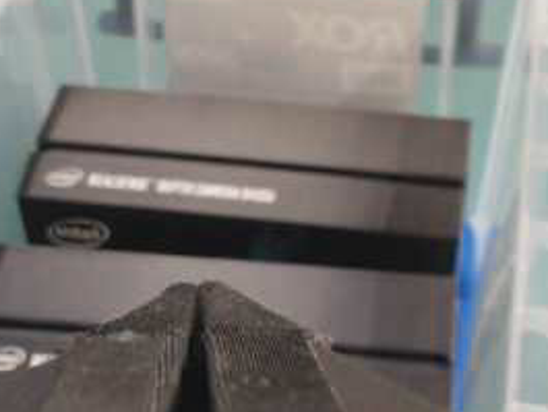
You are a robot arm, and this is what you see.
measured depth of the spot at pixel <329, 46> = 47.5 centimeters
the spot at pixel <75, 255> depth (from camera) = 40.0 centimeters
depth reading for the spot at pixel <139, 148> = 43.1 centimeters
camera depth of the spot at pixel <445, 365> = 37.6 centimeters
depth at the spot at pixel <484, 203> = 47.8 centimeters
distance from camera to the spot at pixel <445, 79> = 47.4 centimeters
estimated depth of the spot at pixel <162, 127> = 43.8 centimeters
